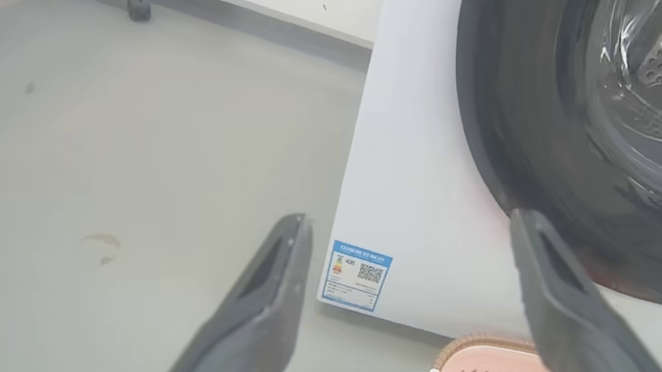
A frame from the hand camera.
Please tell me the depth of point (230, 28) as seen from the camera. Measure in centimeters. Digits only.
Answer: 126.1
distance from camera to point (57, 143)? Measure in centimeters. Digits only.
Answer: 84.9
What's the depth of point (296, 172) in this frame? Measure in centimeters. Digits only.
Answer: 88.3
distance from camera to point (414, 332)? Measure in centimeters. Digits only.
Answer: 66.1
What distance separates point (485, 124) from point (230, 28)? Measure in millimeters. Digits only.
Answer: 999
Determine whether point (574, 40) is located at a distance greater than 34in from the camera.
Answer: No
